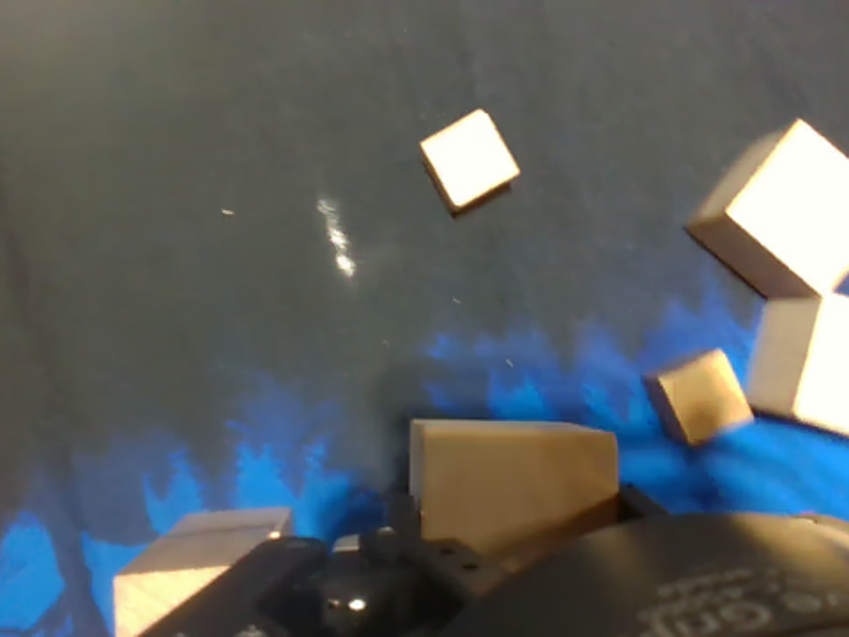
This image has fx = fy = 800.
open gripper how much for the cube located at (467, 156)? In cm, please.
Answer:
3.2
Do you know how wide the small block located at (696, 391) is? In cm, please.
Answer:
3.6
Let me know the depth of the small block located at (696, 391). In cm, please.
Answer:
34.1
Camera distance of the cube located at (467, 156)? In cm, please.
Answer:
34.1
